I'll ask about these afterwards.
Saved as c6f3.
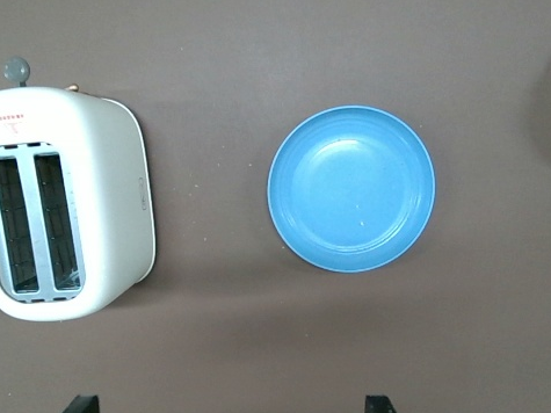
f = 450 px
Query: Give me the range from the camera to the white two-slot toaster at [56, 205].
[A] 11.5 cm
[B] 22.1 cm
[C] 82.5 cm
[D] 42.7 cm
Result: D
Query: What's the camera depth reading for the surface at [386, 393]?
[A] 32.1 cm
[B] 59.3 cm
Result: B
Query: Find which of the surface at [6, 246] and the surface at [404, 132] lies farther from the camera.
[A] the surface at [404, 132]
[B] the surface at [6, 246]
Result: A
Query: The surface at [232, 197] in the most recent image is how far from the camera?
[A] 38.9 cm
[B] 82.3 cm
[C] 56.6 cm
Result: C
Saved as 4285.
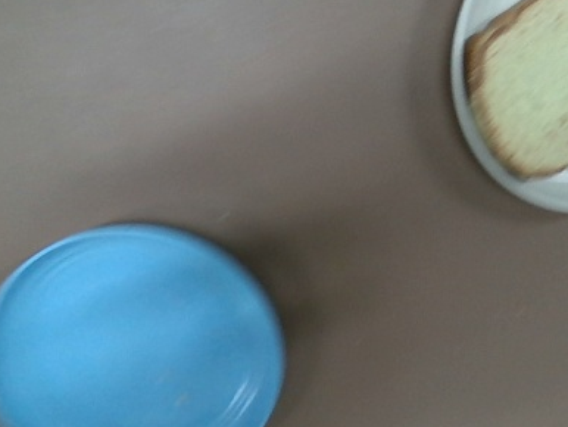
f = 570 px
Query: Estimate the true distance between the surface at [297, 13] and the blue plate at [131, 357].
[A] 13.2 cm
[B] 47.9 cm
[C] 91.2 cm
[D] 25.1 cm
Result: D
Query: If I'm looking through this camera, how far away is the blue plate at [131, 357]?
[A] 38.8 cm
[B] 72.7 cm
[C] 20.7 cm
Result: A
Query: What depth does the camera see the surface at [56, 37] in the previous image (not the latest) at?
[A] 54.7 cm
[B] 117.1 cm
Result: A
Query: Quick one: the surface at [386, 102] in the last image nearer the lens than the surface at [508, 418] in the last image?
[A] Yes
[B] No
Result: A
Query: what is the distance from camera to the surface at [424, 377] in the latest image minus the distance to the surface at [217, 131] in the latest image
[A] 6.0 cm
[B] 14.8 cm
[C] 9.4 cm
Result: A
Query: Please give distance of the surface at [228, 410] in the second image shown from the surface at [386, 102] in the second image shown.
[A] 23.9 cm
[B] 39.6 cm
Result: A
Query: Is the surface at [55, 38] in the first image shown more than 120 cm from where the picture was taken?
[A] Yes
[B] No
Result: B
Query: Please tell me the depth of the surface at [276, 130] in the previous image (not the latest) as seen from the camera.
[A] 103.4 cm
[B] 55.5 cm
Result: B
